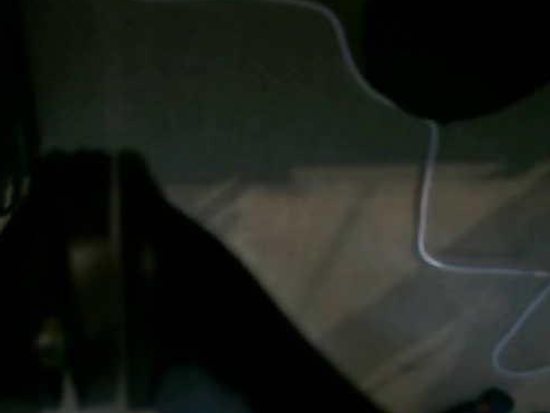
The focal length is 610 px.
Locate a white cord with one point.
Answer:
(429, 176)

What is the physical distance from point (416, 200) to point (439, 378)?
372 mm

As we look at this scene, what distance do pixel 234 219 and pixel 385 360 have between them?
1.252ft

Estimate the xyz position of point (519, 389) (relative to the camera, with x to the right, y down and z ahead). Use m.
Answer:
(0.380, 0.299, 1.102)

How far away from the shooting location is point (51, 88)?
1.938 ft

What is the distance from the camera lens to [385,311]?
3.000ft

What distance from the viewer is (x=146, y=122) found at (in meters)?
0.644

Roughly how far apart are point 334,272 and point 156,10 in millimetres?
426

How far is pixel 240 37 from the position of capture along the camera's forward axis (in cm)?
61.9

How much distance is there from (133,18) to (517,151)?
0.472 metres

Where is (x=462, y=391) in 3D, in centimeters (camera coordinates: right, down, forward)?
(28.9, 30.0, 107.3)

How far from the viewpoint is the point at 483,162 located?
79.3 centimetres

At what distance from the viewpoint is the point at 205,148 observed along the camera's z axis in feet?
2.238

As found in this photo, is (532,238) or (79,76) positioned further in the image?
(532,238)

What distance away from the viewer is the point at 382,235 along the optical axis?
824mm

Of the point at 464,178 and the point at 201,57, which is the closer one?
the point at 201,57

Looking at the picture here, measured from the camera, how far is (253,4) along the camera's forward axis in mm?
603
